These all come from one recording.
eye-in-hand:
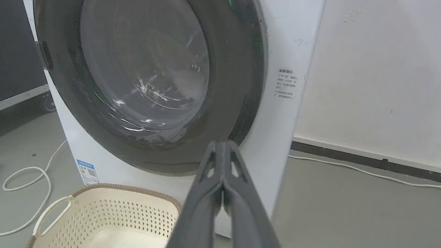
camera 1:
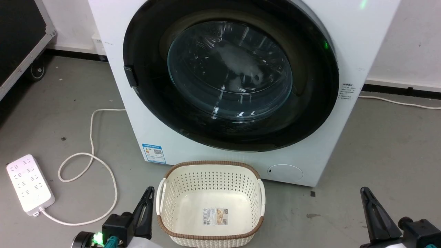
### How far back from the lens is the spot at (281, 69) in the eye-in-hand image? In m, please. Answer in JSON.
{"answer_m": 0.357}

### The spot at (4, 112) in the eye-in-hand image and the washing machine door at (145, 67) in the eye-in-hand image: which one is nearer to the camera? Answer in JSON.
{"answer": "washing machine door at (145, 67) in the eye-in-hand image"}

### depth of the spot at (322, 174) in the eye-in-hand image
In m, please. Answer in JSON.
{"answer_m": 0.883}

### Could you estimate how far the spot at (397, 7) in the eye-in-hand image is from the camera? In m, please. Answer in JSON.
{"answer_m": 0.684}

